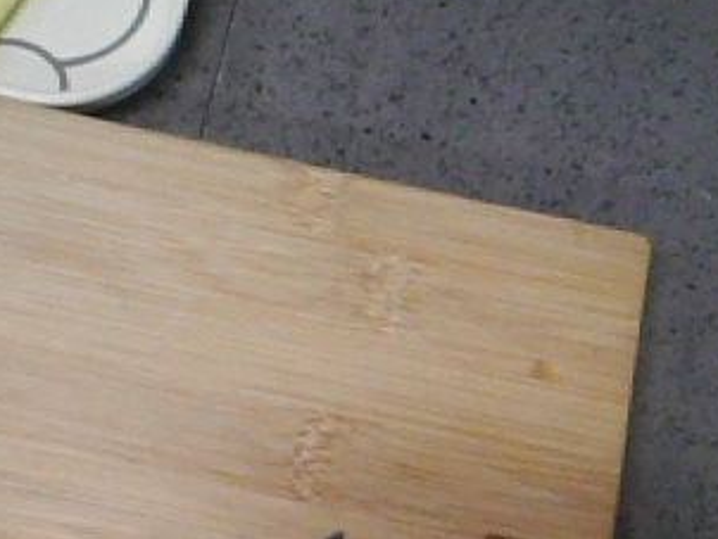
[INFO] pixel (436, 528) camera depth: 26 centimetres.
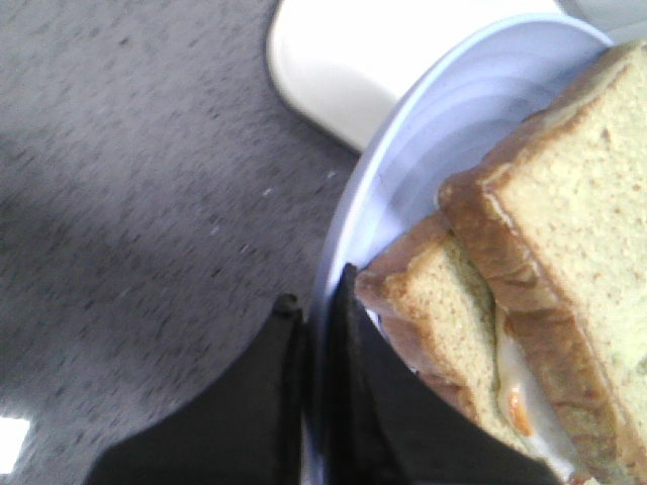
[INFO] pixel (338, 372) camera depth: 10 centimetres.
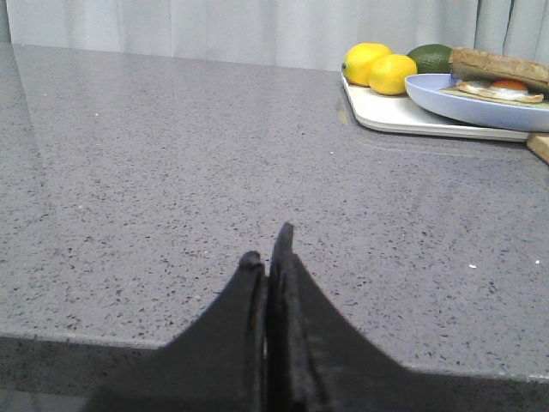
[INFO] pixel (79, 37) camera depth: 76 centimetres.
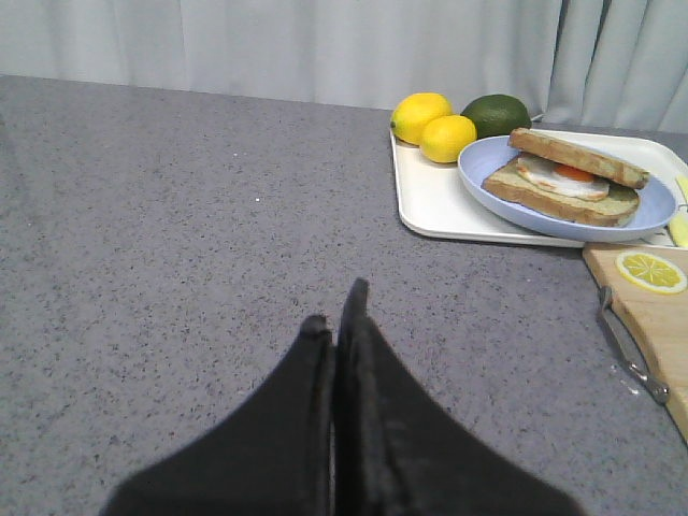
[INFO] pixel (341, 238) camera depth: 51 centimetres.
